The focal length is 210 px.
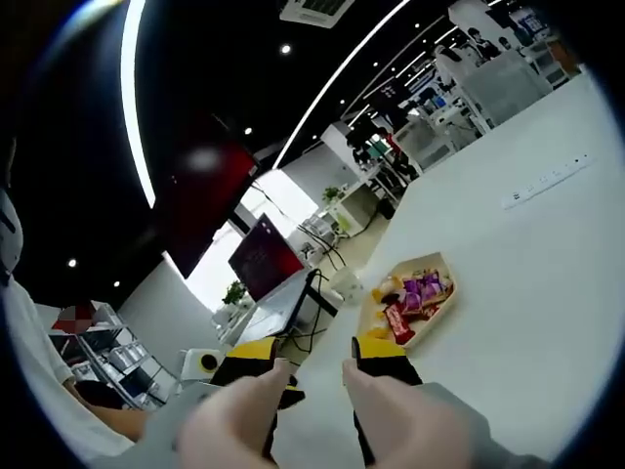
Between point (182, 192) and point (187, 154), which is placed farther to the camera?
point (182, 192)

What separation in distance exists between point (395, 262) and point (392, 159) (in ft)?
12.726

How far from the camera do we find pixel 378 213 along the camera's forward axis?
4.111 meters

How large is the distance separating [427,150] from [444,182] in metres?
1.406

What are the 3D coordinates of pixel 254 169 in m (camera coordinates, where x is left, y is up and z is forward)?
(0.158, 0.187, 0.493)

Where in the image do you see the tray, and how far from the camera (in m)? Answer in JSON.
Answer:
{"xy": [437, 315], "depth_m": 0.243}

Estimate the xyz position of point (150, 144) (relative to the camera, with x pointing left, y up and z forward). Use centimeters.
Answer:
(205.5, 122.0, 173.6)

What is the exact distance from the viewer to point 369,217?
13.347 feet

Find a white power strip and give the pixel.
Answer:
[546, 181]

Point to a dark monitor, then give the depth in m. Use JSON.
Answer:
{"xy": [264, 255], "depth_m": 0.732}

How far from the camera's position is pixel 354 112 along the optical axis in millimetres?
5595

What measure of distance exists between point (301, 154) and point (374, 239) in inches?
158.46

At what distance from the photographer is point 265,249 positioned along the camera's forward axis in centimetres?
72.0

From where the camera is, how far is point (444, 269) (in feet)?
1.034

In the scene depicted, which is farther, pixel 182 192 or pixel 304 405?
pixel 182 192

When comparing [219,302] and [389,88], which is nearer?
[389,88]

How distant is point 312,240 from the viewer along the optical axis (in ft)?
17.122

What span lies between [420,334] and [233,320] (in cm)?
195.6

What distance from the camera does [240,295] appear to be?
2.374 metres

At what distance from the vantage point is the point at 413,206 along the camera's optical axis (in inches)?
28.38
